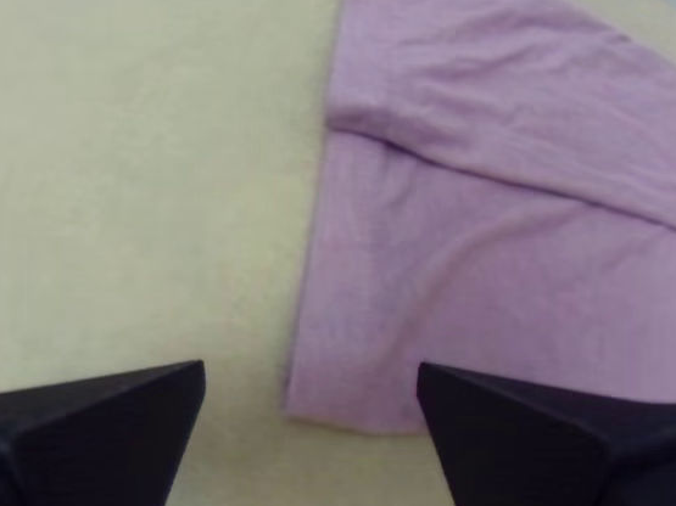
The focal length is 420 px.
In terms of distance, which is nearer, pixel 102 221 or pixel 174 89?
pixel 102 221

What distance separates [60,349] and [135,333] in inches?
1.28

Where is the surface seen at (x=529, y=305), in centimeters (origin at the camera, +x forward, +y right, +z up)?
(16.2, 8.0, -2.2)

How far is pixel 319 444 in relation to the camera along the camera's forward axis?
0.14 m

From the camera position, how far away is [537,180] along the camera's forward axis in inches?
7.13

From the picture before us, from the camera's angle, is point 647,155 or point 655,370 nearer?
point 655,370

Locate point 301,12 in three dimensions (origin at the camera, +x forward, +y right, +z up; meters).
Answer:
(0.189, -0.017, 0.123)

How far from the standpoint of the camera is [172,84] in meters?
0.17

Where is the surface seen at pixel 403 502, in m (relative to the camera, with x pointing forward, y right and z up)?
(0.133, 0.026, -0.091)

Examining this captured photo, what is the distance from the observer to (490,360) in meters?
0.15

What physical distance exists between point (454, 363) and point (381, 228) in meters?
0.06

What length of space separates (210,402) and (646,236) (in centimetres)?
22.9

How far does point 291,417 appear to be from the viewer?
13.7 centimetres

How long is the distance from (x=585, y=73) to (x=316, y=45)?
0.557 feet

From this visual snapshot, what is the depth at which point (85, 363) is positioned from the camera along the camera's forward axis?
129mm

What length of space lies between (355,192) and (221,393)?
0.09 meters

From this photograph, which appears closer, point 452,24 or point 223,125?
point 223,125

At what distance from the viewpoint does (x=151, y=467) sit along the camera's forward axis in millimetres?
76

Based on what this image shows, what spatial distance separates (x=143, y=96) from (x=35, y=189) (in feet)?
0.20

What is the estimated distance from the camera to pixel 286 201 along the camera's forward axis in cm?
15.9

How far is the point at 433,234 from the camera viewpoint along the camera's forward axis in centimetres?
16.4

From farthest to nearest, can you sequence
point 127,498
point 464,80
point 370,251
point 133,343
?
point 464,80 → point 370,251 → point 133,343 → point 127,498

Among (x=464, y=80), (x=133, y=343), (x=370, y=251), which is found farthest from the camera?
(x=464, y=80)
